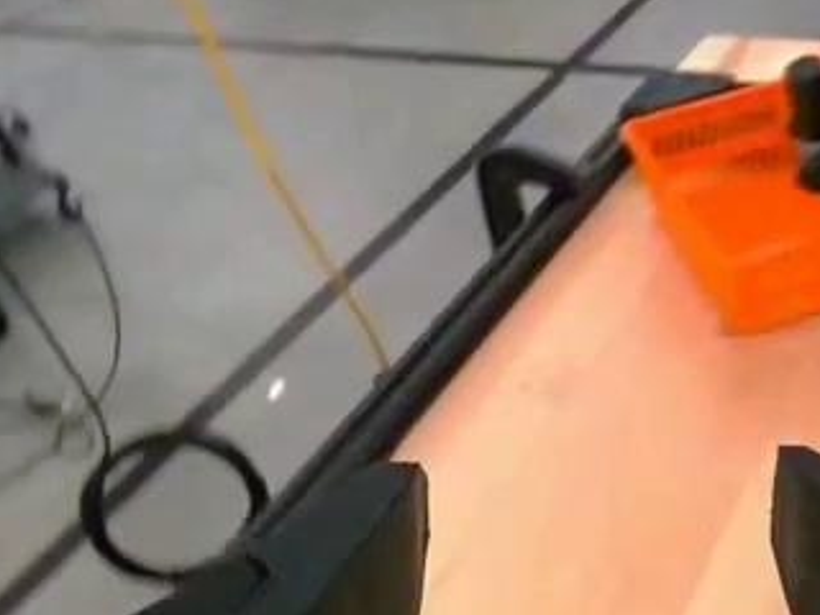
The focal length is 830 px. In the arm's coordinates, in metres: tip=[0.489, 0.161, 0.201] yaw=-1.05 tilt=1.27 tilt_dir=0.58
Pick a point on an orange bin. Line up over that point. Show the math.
Orange bin: pixel (795, 249)
Where the gripper would land: below the picture
Gap right in the picture ≈ 0.090 m
Gap up in the picture ≈ 0.239 m
Picture right, in the arm's axes = (cos(yaw), sin(yaw)) = (cos(-1.05), sin(-1.05)) = (0.498, -0.867)
Picture up, in the arm's axes = (-sin(yaw), cos(yaw)) = (0.867, 0.498)
Move = gap right × picture right + gap up × picture up = 0.090 × (0.498, -0.867) + 0.239 × (0.867, 0.498) = (0.252, 0.041) m
Target = tip + move = (0.489, 0.161) + (0.252, 0.041) = (0.741, 0.202) m
Distance to move = √(0.252² + 0.041²) = 0.255 m
Lined up before moving (within 0.02 m)? 0.255 ≥ 0.02, so no
